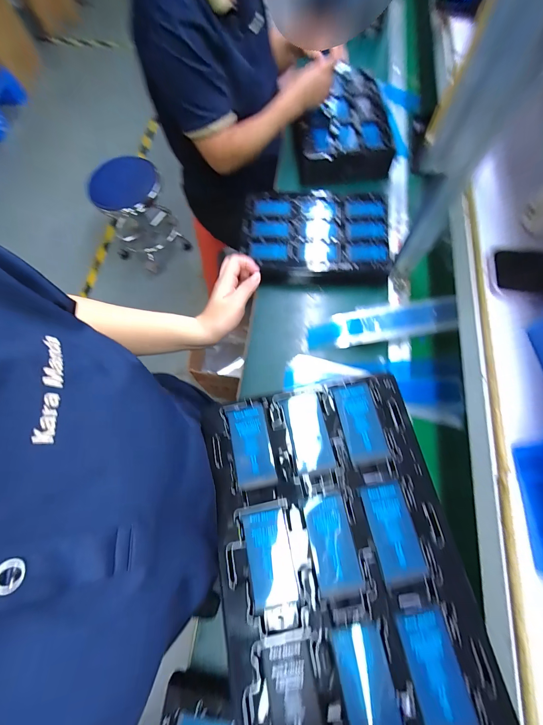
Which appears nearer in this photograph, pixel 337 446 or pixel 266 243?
pixel 337 446

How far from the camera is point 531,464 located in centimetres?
28.1

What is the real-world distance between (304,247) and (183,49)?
0.444 meters

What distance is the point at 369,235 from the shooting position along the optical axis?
639 mm

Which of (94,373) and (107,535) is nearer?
(107,535)

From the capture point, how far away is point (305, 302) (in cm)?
65.8

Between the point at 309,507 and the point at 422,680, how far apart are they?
159 millimetres

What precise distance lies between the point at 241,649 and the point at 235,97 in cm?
95.8

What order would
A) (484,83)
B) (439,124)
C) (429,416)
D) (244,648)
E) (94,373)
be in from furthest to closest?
1. (429,416)
2. (439,124)
3. (484,83)
4. (244,648)
5. (94,373)

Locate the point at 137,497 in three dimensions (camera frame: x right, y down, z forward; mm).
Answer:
(-86, 87, 186)

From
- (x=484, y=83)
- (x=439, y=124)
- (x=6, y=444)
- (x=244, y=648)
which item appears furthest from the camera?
(x=439, y=124)

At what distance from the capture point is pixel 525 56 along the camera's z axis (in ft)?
1.011

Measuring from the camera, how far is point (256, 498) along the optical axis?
30.3 cm

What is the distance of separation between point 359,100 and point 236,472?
3.238 feet

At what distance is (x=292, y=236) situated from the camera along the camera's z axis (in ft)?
2.145

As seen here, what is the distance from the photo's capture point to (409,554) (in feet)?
0.918

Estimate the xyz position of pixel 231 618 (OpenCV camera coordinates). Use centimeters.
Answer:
(-3.6, 22.9, 26.0)

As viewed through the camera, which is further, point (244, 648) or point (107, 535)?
point (244, 648)

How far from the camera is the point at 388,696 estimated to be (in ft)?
0.758

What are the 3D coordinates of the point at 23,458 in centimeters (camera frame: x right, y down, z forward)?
(-12.9, 5.0, 15.1)

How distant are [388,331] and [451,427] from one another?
213 millimetres

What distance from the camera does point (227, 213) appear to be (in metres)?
0.910
